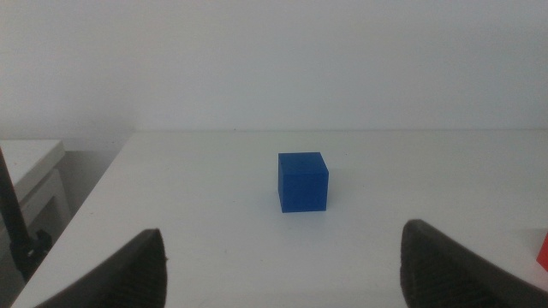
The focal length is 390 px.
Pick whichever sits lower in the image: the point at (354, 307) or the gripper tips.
In the image, the point at (354, 307) appears lower than the gripper tips.
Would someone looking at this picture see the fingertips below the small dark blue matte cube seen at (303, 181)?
Yep.
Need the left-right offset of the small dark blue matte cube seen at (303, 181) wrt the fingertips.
Best guess: 2.8 cm right.
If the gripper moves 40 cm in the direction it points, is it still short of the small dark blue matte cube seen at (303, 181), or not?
nope
